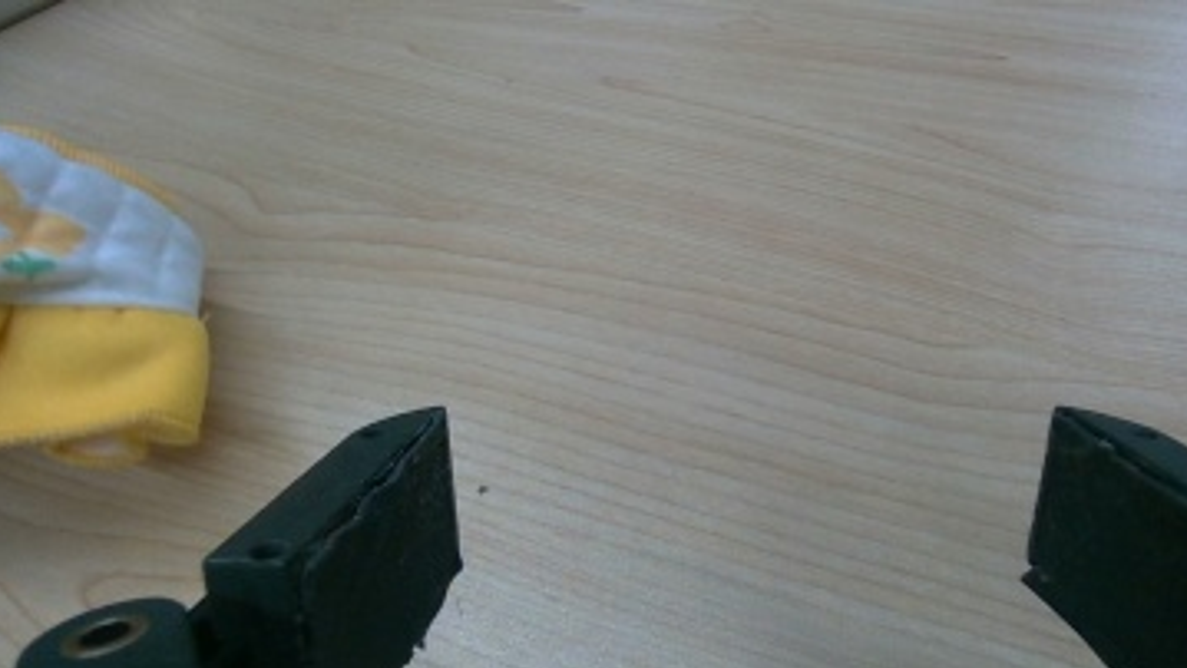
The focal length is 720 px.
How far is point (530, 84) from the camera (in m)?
0.27
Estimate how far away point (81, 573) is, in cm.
15.2
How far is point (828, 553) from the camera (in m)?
0.15
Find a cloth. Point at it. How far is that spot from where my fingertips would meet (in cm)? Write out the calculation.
Where the fingertips would meet: at (736, 438), depth ≈ 11.2 cm
Cloth: at (94, 338), depth ≈ 14.7 cm
Ahead = object depth − fingertip depth = 14.7 − 11.2 = 3.5 cm
Right of the fingertips ≈ -12.9 cm
Down from the fingertips ≈ -1.8 cm
Straight-line distance = √(ahead² + right² + down²) = √(3.5² + (-12.9)² + (-1.8)²) = 13.5 cm
